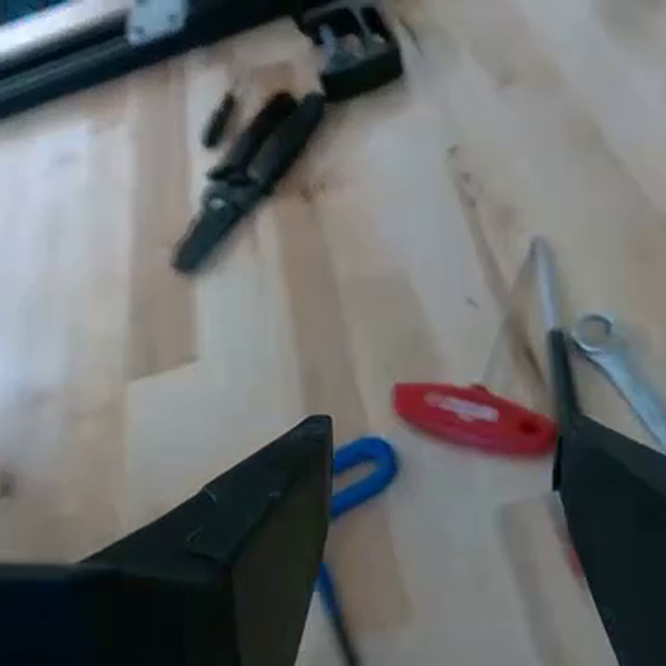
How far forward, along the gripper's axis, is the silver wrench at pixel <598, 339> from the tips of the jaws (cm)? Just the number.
17.0
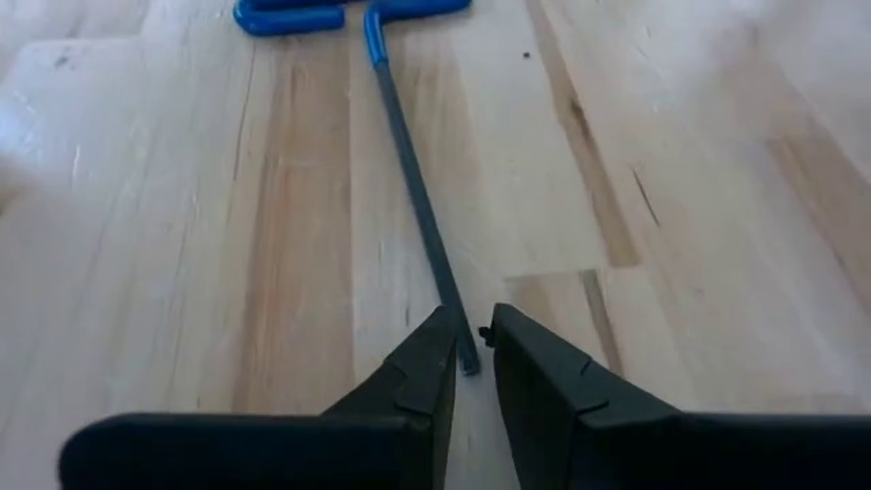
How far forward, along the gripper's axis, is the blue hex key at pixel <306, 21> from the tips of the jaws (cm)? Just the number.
10.5
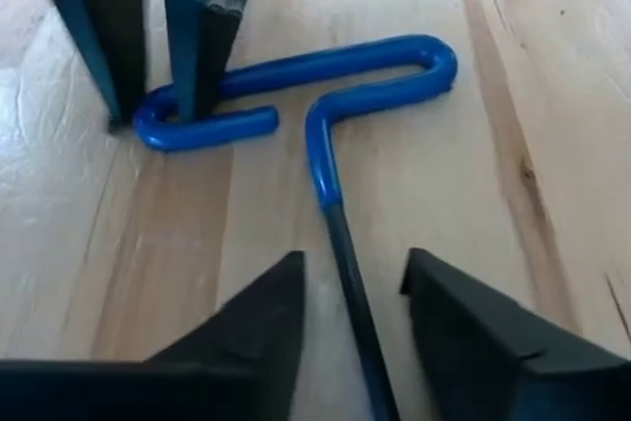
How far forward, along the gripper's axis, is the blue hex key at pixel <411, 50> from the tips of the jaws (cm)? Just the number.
5.0
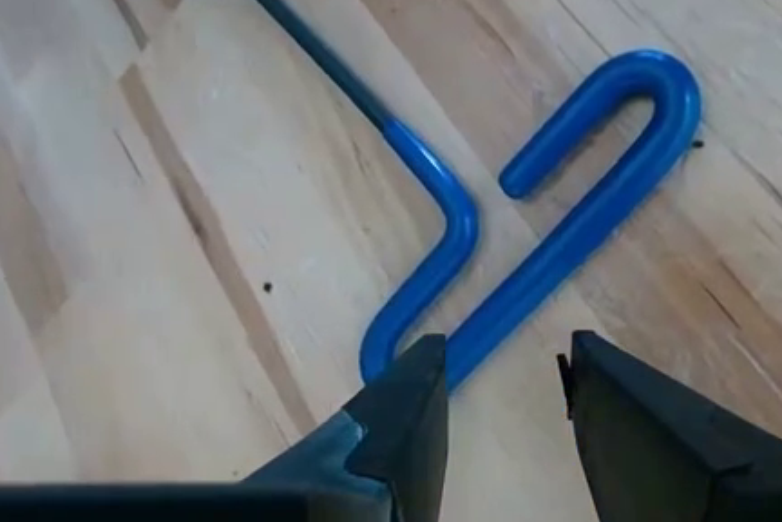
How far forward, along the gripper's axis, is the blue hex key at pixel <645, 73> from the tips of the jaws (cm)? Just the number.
3.6
